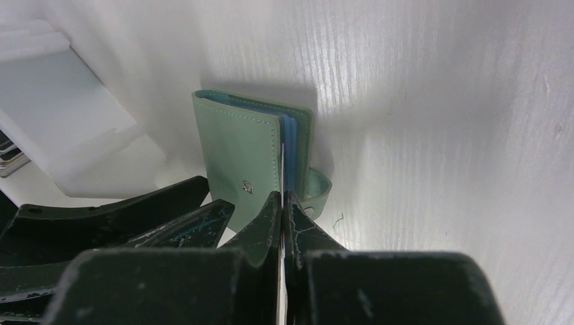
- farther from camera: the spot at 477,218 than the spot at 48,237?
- no
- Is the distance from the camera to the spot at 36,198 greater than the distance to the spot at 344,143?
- yes
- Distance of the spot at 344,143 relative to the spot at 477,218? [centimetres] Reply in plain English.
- Measured point to point, the spot at 477,218 and the spot at 344,143 are 8 cm apart.
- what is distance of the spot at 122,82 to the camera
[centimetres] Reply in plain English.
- From the viewpoint of this photo, the spot at 122,82 is 24 cm away.
